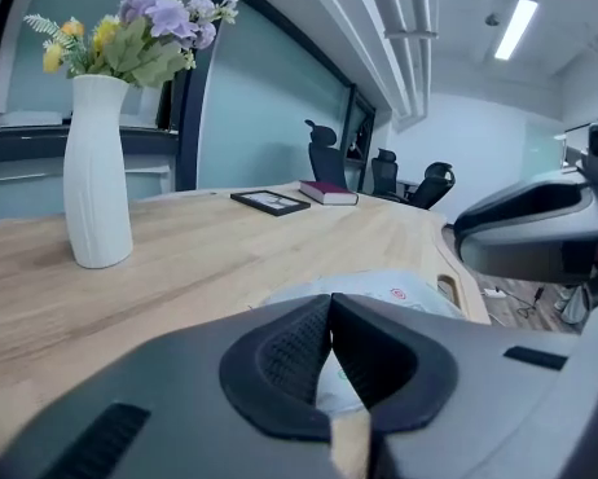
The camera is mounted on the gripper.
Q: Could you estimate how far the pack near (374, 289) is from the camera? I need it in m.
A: It's roughly 0.18 m from the lens.
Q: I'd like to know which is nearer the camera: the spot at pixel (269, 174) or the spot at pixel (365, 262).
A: The spot at pixel (365, 262) is in front.
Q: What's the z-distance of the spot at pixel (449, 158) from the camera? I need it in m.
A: Roughly 2.69 m from the viewpoint.
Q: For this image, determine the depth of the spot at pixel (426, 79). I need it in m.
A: Its depth is about 1.47 m.
